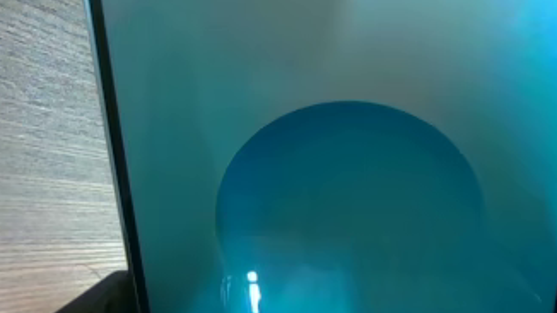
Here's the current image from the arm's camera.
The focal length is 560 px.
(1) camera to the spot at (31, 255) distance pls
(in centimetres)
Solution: around 26.1 centimetres
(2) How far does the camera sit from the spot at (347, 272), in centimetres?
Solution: around 8.9 centimetres
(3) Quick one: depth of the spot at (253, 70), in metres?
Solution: around 0.076 metres
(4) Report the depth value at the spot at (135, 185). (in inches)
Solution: around 3.4 inches
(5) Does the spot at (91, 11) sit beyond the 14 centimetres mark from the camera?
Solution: no
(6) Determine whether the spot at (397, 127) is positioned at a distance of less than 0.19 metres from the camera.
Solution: yes
